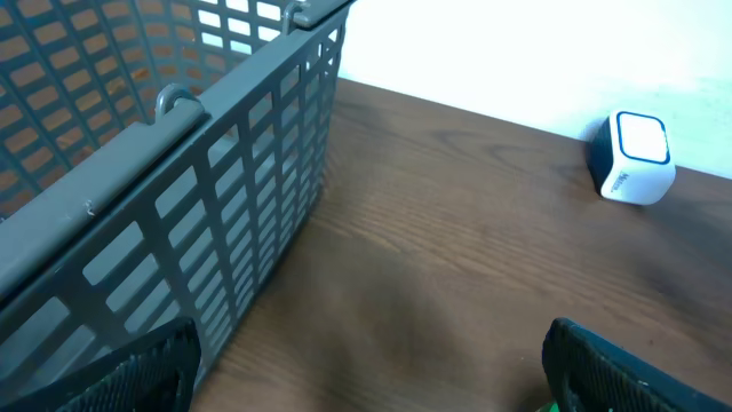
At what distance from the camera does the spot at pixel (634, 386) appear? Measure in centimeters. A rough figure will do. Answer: 6 centimeters
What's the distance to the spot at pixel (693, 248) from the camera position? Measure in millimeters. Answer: 492 millimeters
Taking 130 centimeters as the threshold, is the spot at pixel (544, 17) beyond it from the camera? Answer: no
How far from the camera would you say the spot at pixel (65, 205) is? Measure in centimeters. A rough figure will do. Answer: 10 centimeters
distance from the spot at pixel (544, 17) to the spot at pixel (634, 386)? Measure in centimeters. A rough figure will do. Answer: 59 centimeters
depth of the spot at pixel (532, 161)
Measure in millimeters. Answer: 577 millimeters
